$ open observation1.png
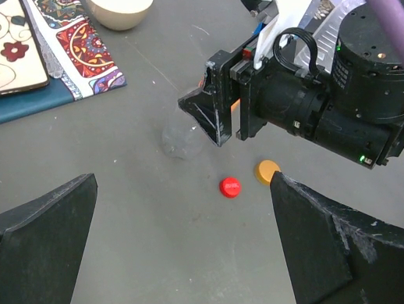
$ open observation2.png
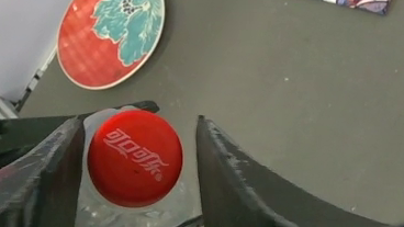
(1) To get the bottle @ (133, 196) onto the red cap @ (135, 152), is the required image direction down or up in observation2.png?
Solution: Up.
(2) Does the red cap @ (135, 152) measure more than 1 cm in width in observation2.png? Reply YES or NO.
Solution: YES.
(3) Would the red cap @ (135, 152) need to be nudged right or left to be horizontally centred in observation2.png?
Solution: Right.
